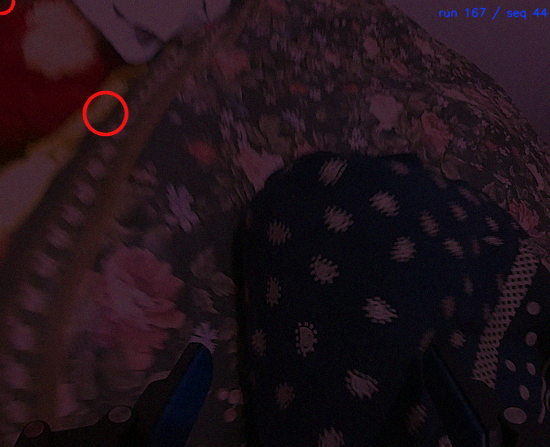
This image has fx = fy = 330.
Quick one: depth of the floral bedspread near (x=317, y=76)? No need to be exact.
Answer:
39 centimetres
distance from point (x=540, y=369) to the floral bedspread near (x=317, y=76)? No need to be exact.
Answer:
39 centimetres
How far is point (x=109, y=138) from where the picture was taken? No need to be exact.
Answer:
21 centimetres
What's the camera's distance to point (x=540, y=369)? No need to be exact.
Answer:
13 centimetres
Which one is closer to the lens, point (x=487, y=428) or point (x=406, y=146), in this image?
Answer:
Point (x=487, y=428)
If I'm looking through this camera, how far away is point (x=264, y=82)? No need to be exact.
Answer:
33 centimetres
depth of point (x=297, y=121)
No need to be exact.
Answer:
33 centimetres
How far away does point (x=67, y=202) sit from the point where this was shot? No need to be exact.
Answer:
17 centimetres
